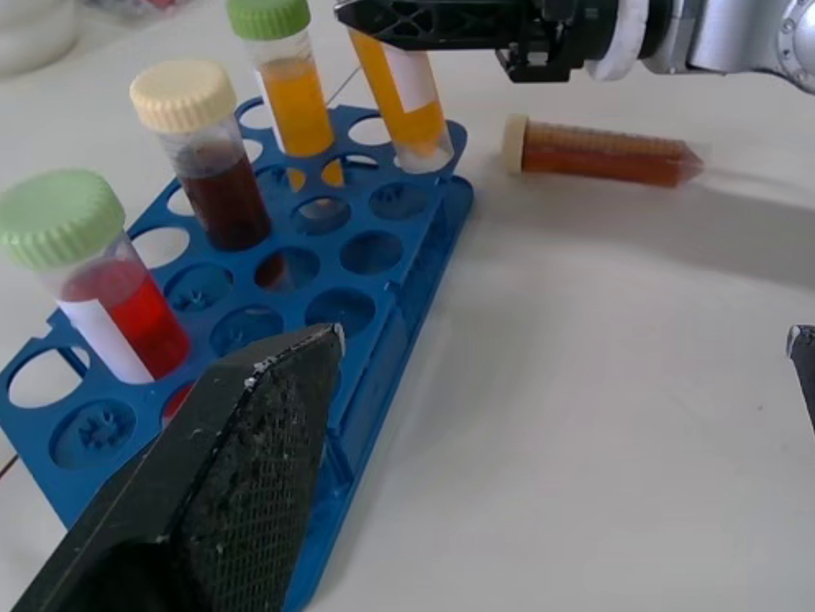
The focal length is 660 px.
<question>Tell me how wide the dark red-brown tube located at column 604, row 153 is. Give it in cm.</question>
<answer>That'd be about 2.6 cm.</answer>
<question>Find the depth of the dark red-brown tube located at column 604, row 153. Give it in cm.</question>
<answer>It's 36.6 cm away.</answer>
